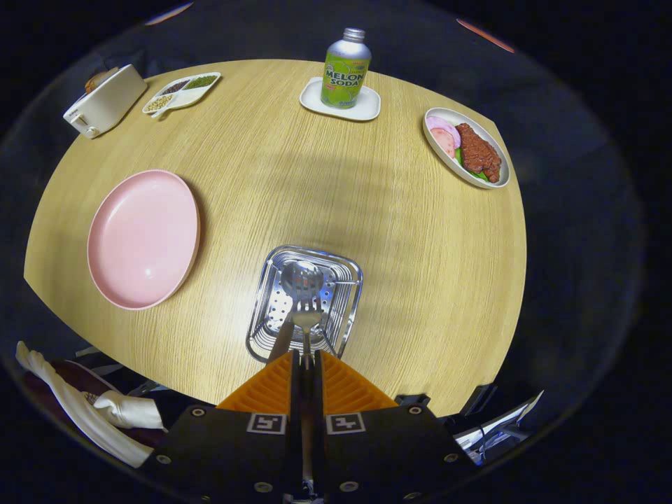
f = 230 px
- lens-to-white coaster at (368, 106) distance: 31.3 centimeters
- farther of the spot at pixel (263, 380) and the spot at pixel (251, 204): The spot at pixel (251, 204)
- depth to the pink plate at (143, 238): 22.3 centimeters
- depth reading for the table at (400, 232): 28.2 centimeters
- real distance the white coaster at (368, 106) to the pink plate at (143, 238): 41.8 centimeters
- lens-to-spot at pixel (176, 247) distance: 22.8 centimeters
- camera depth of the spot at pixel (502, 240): 31.3 centimeters
